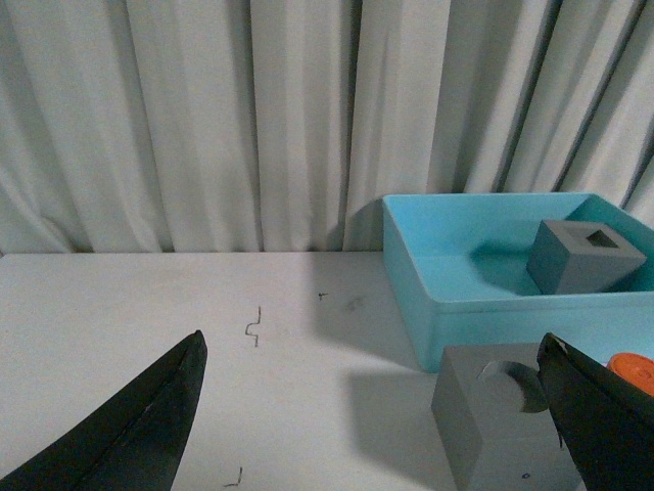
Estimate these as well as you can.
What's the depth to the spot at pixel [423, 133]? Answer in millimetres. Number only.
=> 529
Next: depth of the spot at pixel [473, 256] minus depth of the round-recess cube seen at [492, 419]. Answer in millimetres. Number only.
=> 339
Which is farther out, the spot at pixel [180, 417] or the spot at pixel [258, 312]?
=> spot at pixel [258, 312]
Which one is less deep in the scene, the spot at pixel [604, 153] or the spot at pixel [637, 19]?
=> spot at pixel [637, 19]
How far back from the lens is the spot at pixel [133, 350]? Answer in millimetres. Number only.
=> 456
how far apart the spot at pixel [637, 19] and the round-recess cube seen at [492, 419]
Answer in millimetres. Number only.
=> 489
